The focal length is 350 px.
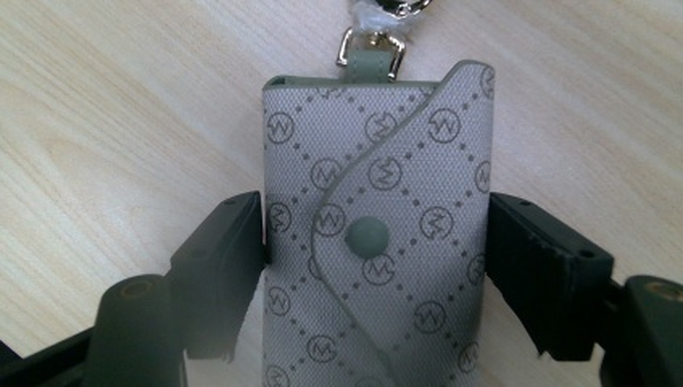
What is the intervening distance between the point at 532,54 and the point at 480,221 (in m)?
0.059

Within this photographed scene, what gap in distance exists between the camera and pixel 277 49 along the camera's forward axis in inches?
4.46

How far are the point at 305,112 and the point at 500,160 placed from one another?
0.210 feet

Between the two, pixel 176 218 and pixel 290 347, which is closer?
pixel 290 347

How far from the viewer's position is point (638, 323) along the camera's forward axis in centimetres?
5.5

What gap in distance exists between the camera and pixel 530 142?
0.110 meters

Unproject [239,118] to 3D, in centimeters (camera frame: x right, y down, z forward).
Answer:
(-3.4, -2.5, 11.7)

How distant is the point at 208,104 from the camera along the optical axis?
0.383 feet

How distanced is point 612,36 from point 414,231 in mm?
87

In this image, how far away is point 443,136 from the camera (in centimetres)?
8.7

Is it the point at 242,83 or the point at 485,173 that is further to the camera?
the point at 242,83

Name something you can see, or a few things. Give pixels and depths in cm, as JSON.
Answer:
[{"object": "grey key pouch", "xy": [379, 241], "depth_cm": 8.8}]

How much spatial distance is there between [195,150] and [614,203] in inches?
5.41

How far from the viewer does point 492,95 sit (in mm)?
92

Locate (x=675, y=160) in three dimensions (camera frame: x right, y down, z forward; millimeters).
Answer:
(103, -10, 108)

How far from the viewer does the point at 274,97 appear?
92 mm

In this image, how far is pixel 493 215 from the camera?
8.6cm
